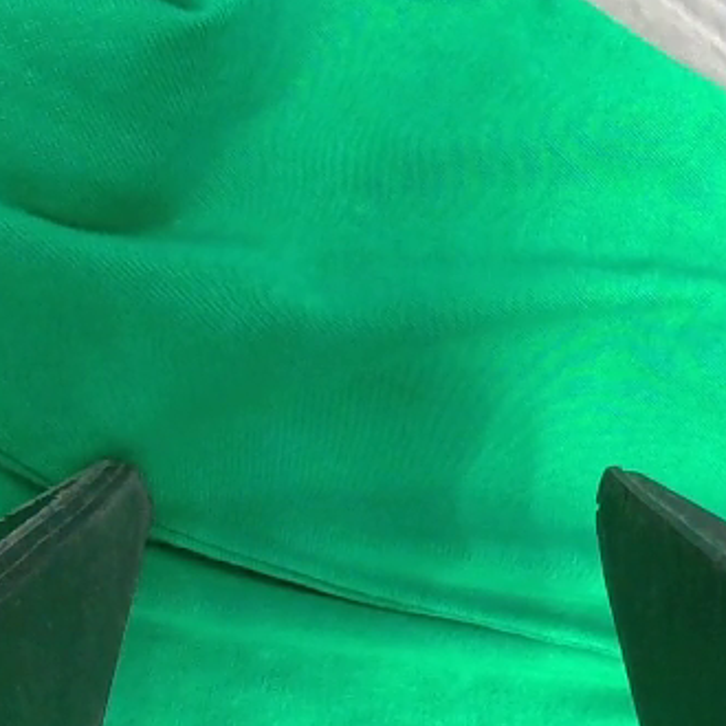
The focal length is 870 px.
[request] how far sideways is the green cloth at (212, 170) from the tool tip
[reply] Approximately 2.7 cm to the left.
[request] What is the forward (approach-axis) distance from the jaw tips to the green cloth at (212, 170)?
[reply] 4.5 cm ahead.
